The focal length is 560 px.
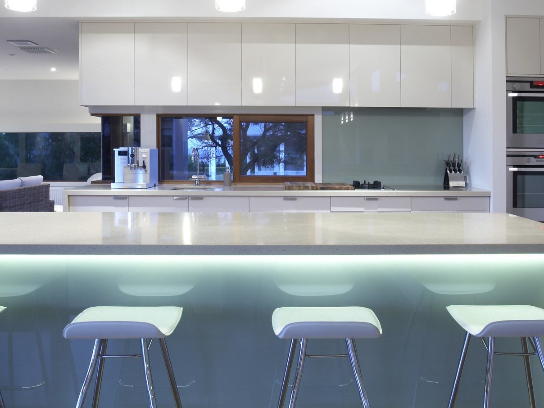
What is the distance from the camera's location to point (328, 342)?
2282mm

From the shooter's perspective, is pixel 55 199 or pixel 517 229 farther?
pixel 55 199

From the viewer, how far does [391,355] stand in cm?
233

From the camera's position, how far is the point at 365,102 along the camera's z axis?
4609 millimetres

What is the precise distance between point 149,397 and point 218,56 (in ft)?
10.2

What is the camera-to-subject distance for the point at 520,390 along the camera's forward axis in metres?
2.37

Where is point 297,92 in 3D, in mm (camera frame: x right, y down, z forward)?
(218, -937, 4595)

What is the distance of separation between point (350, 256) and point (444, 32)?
3049 mm

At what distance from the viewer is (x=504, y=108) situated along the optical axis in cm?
426

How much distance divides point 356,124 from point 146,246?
132 inches

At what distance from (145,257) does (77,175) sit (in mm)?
6877

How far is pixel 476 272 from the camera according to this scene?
90.0 inches

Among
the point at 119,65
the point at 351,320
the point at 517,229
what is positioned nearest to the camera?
the point at 351,320

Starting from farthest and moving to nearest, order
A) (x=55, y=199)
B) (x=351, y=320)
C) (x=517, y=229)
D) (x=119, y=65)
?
(x=55, y=199) > (x=119, y=65) > (x=517, y=229) > (x=351, y=320)

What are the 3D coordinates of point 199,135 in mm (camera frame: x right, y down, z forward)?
(-647, -623, 4999)

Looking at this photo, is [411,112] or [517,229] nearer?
[517,229]

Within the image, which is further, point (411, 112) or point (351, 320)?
point (411, 112)

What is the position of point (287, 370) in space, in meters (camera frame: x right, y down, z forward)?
(0.06, 0.58, 2.07)

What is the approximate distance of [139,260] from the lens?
229cm

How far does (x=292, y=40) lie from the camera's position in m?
4.54

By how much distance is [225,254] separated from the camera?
6.44 feet

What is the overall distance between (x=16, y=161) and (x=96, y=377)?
7.22 m

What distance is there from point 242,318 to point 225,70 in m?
2.73
